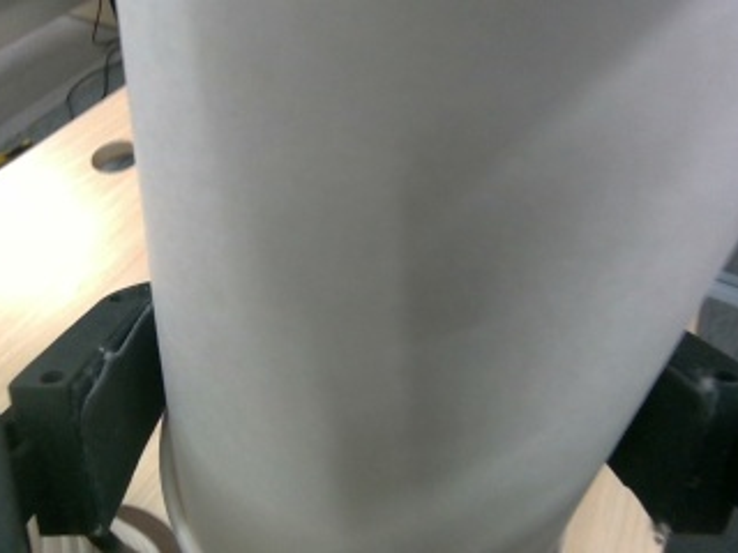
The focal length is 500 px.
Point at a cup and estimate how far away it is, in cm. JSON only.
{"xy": [423, 266], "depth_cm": 4.9}
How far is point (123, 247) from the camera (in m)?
0.41
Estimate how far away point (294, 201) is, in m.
0.05
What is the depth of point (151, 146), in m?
0.06
